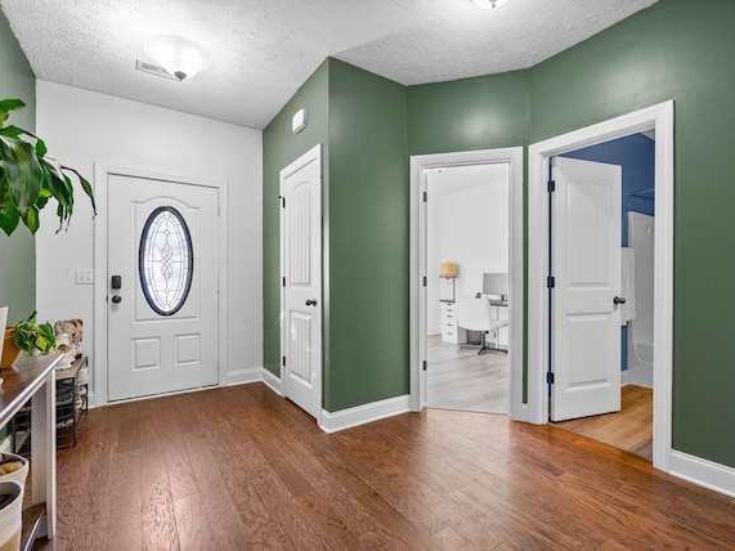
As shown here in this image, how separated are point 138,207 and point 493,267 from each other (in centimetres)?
487

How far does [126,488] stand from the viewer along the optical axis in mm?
2019

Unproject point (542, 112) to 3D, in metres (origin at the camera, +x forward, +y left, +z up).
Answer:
(2.74, -1.30, 1.20)

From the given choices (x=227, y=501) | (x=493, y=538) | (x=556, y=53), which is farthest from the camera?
(x=556, y=53)

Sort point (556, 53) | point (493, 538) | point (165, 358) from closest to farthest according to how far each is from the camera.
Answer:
point (493, 538), point (556, 53), point (165, 358)

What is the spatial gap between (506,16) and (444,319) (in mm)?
4631

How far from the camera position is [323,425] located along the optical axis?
9.03ft

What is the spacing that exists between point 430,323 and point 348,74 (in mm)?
5038

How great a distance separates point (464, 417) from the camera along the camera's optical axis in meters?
2.93

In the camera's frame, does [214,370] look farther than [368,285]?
Yes

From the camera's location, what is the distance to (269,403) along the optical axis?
333 cm

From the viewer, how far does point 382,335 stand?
3.00 metres

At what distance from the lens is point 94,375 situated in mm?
3254

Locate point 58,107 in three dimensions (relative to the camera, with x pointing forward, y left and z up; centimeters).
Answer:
(313, 252, 137)

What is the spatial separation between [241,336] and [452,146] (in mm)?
2775

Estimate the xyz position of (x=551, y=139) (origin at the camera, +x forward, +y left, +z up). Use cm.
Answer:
(266, -133, 98)

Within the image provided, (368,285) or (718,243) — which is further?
(368,285)

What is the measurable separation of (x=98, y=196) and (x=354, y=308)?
2427mm

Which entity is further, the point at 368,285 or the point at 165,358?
the point at 165,358

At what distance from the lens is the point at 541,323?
275 centimetres

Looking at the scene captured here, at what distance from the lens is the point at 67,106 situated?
316 centimetres

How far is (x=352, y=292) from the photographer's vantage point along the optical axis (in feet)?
9.34

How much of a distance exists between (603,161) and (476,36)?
1.90 metres
